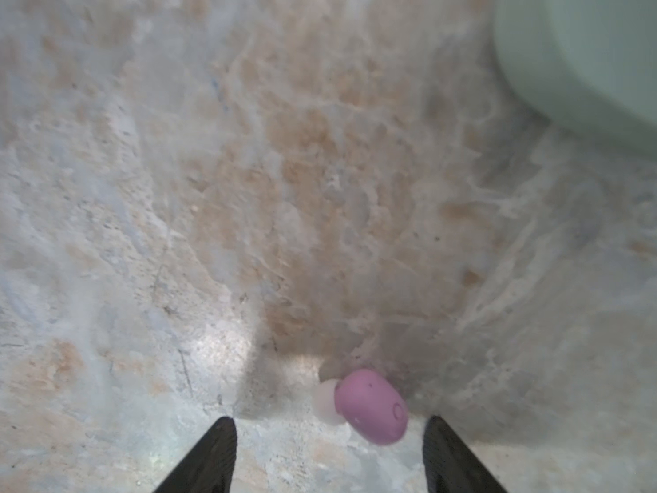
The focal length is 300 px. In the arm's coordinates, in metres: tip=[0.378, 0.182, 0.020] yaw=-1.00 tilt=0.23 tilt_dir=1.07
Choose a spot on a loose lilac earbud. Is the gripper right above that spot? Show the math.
Loose lilac earbud: pixel (371, 406)
Going straight down, the gripper lands at: (328, 421)
Gap right in the image ≈ 0.013 m
Gap up in the image ≈ 0.017 m
Image right, in the arm's axes = (cos(yaw), sin(yaw)) = (cos(-1.00), sin(-1.00)) = (0.540, -0.841)
Image up, in the arm's axes = (-sin(yaw), cos(yaw)) = (0.841, 0.540)
Move = gap right · image right + gap up · image up = 0.013 · (0.540, -0.841) + 0.017 · (0.841, 0.540) = (0.021, -0.002) m
New position = tip + move = (0.378, 0.182) + (0.021, -0.002) = (0.399, 0.180) m
Length of the move = √(0.021² + (-0.002)²) = 0.021 m
Lined up (within 0.02 m)? 0.021 ≥ 0.02, so no
